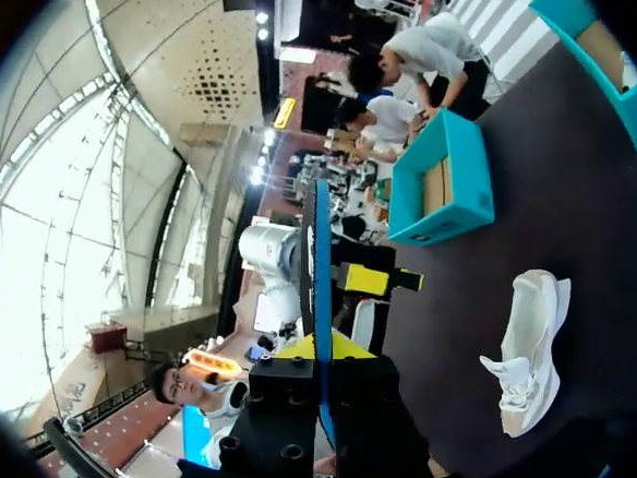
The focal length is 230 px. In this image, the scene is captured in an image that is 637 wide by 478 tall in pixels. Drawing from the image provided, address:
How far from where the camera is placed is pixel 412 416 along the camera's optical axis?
520mm

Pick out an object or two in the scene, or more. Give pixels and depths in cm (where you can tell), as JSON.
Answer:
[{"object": "insole", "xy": [322, 254], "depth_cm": 9.6}, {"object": "sneaker", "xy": [528, 351]}]

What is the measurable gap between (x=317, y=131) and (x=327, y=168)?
2.231 metres

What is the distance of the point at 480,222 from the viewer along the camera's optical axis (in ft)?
1.473

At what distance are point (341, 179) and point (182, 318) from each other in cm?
594.7

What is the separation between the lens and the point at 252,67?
4530 millimetres

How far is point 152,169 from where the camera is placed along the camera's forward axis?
178.94 inches

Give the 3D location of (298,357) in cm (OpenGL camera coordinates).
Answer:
(-0.8, -4.7, -8.3)

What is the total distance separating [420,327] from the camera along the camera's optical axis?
662 mm

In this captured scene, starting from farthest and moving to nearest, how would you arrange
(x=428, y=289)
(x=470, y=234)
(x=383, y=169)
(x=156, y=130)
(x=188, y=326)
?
(x=188, y=326), (x=156, y=130), (x=383, y=169), (x=428, y=289), (x=470, y=234)

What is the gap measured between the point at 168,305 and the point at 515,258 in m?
7.165

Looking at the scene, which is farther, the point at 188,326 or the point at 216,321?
the point at 216,321

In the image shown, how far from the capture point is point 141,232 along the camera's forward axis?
4490mm

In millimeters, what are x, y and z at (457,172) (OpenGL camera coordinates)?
(308, 151, -430)

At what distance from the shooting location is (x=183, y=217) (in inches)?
230.59

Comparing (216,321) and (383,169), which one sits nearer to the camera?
(383,169)

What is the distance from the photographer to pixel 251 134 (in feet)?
20.454

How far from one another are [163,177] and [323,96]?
4.927 meters
